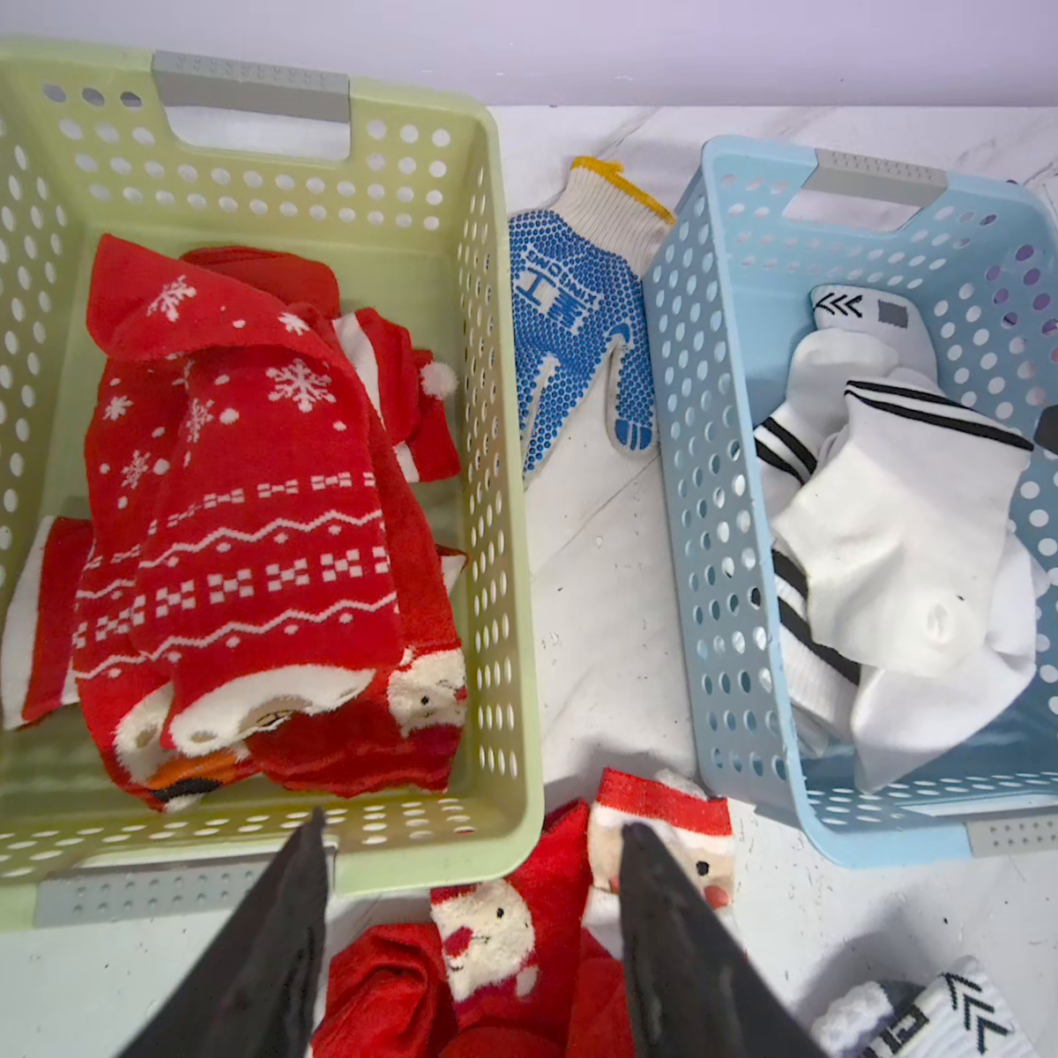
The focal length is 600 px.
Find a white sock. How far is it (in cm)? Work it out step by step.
Location: (862, 310)
Opposite edges: (813, 290), (933, 347)
Apparent size = sqrt((933 - 813)^2 + (347 - 290)^2) = 133 px
True size ≈ 8.2 cm
Depth = focal length * true size / apparent size = 600 * 8.2 / 133 = 37.0 cm
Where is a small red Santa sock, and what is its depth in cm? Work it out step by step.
Location: (40, 685)
Opposite edges: (33, 722), (54, 518)
Apparent size = sqrt((54 - 33)^2 + (722 - 518)^2) = 205 px
True size ≈ 7.8 cm
Depth = focal length * true size / apparent size = 600 * 7.8 / 205 = 22.8 cm
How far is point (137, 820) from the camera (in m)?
0.231
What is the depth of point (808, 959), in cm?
27.0
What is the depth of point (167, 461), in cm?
22.0
